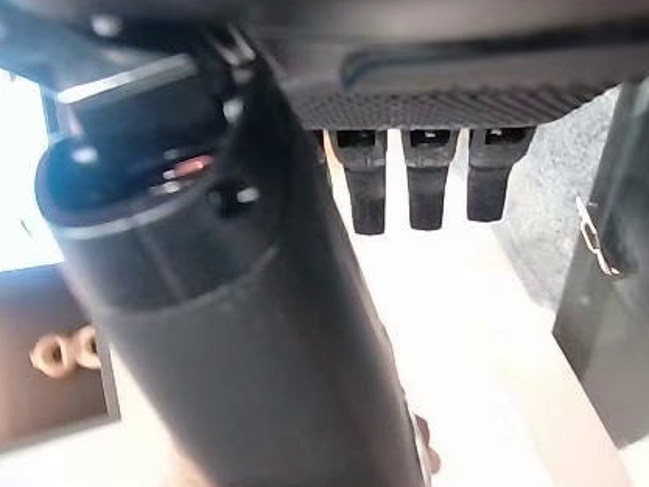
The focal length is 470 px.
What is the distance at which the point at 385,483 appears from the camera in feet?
0.32

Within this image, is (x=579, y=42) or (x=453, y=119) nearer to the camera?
(x=579, y=42)

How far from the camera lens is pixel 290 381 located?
8.1 centimetres

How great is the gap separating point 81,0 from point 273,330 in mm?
48

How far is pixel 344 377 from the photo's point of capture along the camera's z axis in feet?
0.28

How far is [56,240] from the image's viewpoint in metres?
0.07

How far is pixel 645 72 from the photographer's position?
0.06 m

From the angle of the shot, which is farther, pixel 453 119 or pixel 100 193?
pixel 453 119

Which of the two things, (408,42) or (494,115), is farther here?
(494,115)

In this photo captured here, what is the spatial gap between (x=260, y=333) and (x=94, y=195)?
0.098ft

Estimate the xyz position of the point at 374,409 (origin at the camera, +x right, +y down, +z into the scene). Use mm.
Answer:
(10, 33, 92)

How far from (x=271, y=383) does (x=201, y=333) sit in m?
0.01

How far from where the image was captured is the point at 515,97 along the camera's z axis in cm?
7.6

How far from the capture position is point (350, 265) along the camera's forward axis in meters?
0.09

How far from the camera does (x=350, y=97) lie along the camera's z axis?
76 millimetres

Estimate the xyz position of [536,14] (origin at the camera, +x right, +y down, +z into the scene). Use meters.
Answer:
(0.024, -0.026, 0.052)

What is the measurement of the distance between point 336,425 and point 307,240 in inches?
1.48

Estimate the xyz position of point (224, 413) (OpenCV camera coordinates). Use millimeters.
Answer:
(-17, 29, 81)

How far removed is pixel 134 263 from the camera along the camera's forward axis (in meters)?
0.07

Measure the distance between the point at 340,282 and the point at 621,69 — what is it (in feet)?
0.17
